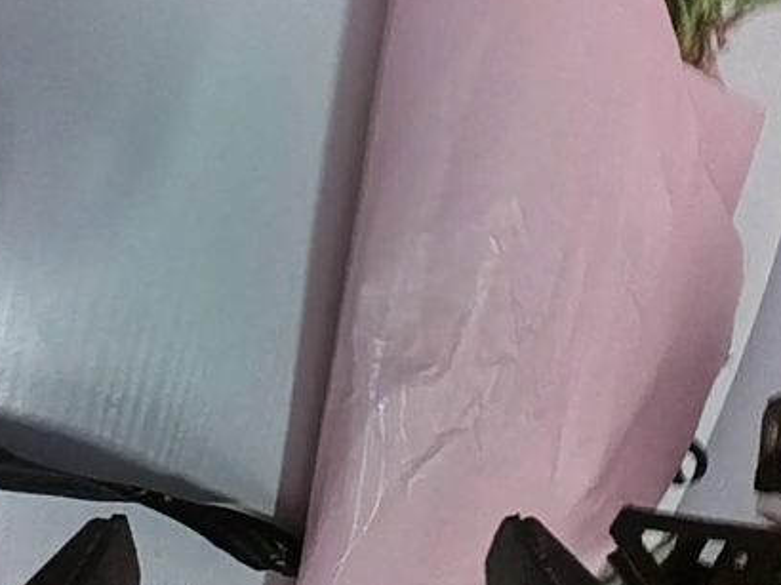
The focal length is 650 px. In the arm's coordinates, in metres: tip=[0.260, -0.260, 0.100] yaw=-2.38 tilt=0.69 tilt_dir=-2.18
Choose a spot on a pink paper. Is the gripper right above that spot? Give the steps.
Pink paper: at (500, 422)
Spot straight below the gripper: (92, 321)
Error right in the picture ≈ 0.145 m
Error up in the picture ≈ -0.079 m
Picture right, in the arm's axes = (cos(yaw), sin(yaw)) = (cos(-2.38), sin(-2.38)) = (-0.724, -0.690)
Picture up, in the arm's axes = (-sin(yaw), cos(yaw)) = (0.690, -0.724)
Move = error right * picture right + error up * picture up = 0.145 * (-0.724, -0.690) + (-0.079) * (0.690, -0.724) = (-0.159, -0.043) m
New position = tip + move = (0.260, -0.260) + (-0.159, -0.043) = (0.101, -0.303) m
Distance to move = sqrt((-0.159)^2 + (-0.043)^2) = 0.165 m
Lined up (within 0.02 m)? 0.165 >= 0.02, so no
